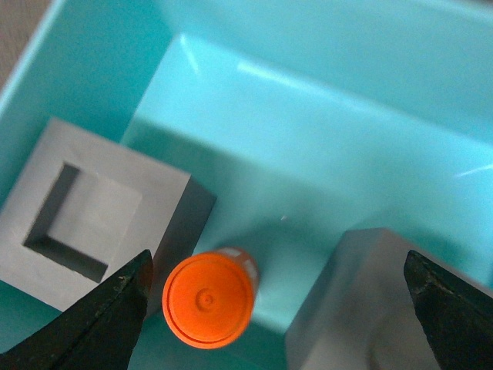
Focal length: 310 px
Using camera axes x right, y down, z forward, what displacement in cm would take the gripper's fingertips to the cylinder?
(-2.6, 3.1, 4.8)
